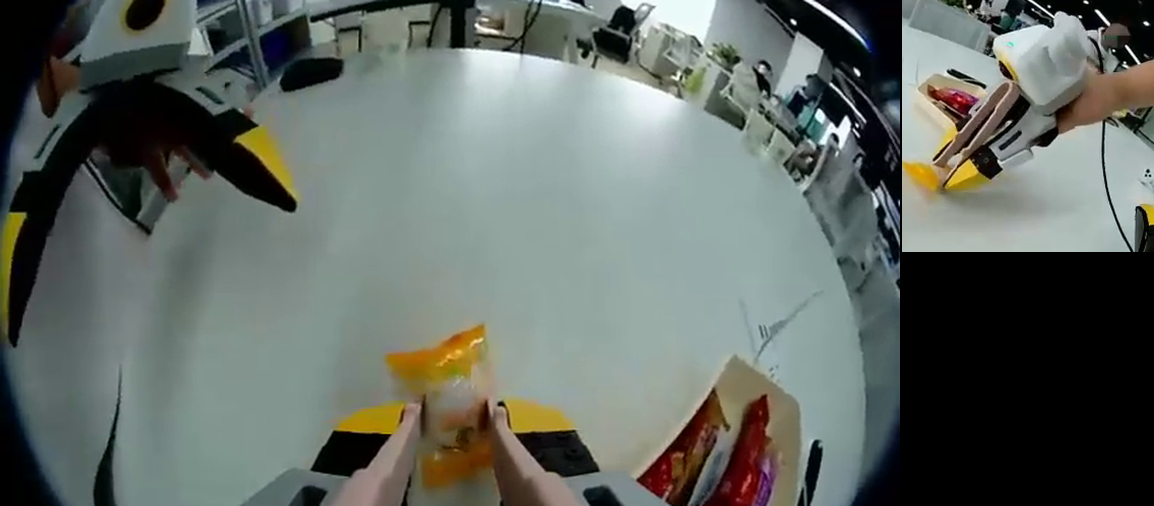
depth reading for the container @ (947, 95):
388 mm
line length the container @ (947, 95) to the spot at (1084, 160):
375 mm
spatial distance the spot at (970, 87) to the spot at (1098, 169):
392 mm
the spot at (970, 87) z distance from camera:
476 mm
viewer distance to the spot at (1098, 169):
555 mm
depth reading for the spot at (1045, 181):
367 mm
